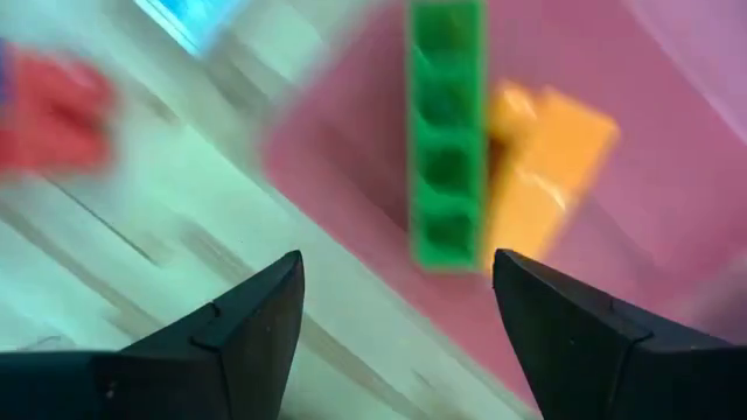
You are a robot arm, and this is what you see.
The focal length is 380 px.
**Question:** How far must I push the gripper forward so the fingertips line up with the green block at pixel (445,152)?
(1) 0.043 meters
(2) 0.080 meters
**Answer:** (2) 0.080 meters

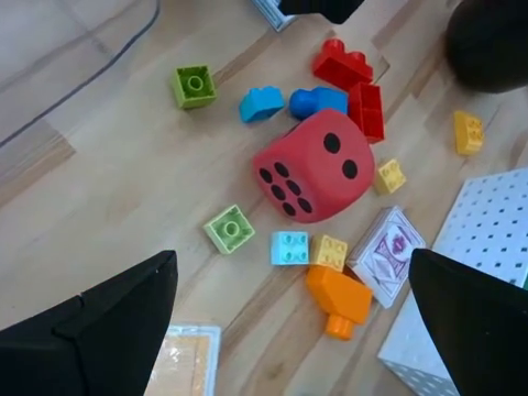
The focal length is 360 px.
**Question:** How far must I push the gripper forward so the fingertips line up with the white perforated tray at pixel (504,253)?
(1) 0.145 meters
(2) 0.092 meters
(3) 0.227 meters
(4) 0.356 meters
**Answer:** (3) 0.227 meters

